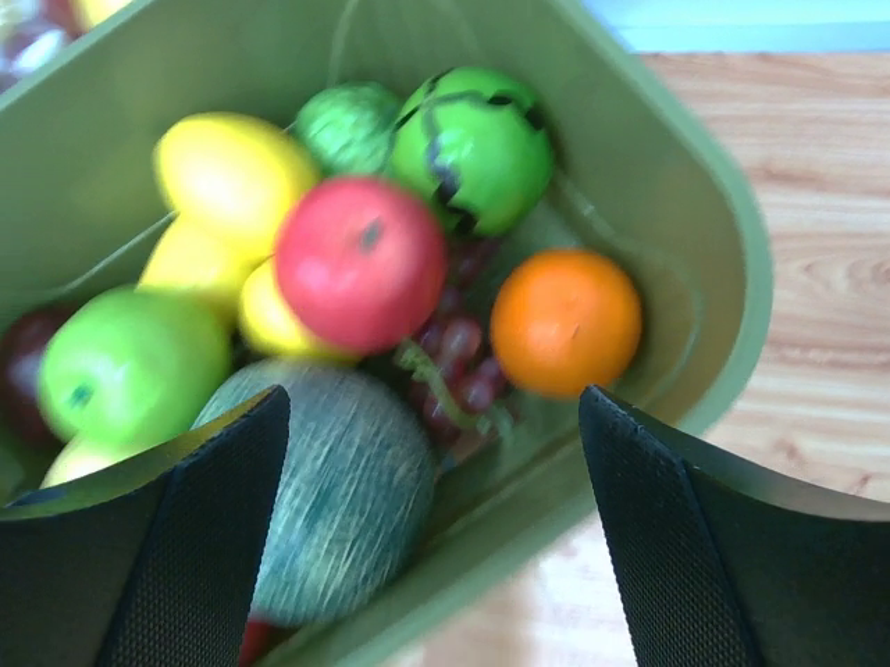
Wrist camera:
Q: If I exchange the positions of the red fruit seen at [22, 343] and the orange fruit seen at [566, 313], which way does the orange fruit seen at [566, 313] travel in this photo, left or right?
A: left
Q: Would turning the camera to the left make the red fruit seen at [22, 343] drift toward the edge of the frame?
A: no
